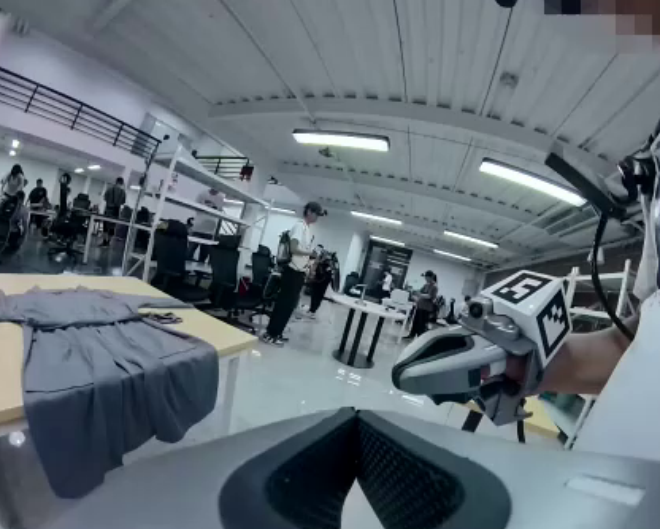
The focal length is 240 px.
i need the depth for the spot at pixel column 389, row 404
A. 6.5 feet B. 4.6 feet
A. 6.5 feet
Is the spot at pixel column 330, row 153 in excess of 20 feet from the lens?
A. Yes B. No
B. No
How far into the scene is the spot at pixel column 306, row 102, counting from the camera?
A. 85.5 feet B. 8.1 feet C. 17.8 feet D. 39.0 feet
B. 8.1 feet
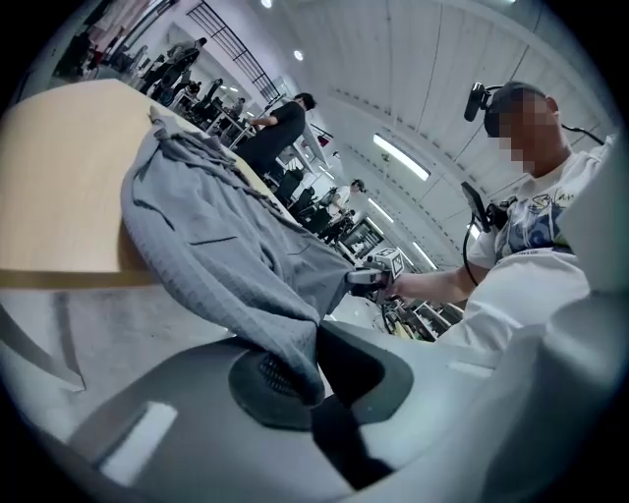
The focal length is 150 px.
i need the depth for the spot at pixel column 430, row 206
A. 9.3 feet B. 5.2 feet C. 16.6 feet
A. 9.3 feet
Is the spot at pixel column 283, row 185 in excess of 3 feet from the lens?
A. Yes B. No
A. Yes
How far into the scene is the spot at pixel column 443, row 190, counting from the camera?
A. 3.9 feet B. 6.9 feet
B. 6.9 feet
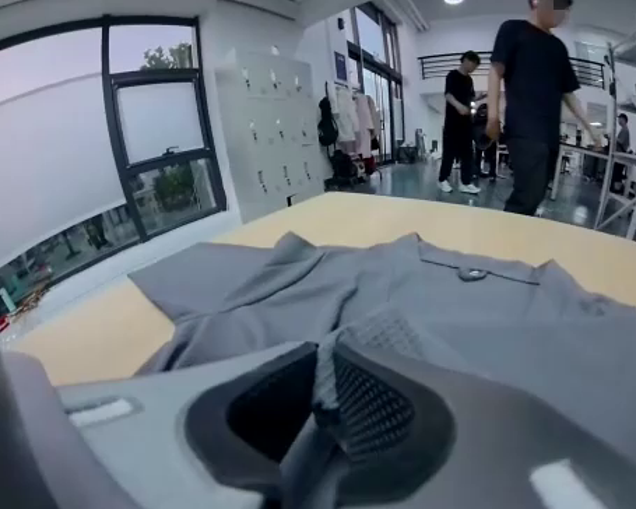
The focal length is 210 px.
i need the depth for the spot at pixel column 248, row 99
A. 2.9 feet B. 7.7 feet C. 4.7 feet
C. 4.7 feet
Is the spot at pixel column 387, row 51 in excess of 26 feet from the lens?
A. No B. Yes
A. No
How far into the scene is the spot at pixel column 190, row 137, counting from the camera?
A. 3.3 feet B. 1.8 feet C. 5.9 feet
C. 5.9 feet
